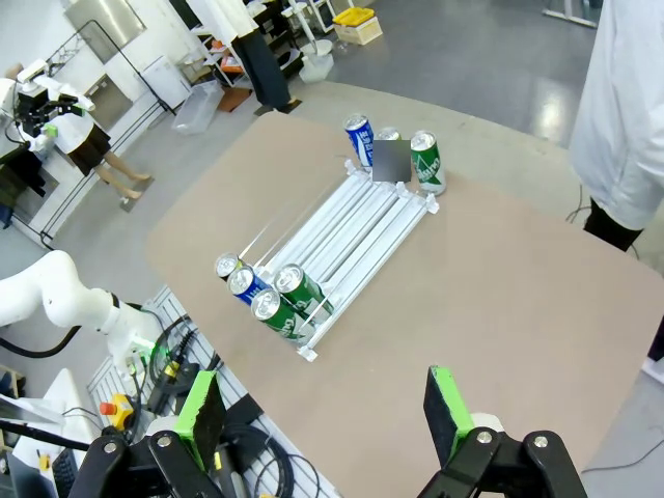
Out of pixel (199, 357) and pixel (93, 193), which one is the farther away? -> pixel (93, 193)
Tell me the distance from the viewpoint to the rack at (353, 243). -> ~777 millimetres
Pixel (576, 452) and pixel (409, 323): how much farther off is the second one? -> ~247 millimetres
How long would a straight line from pixel (409, 323) to the rack at (353, 243) be? -> ~219 millimetres
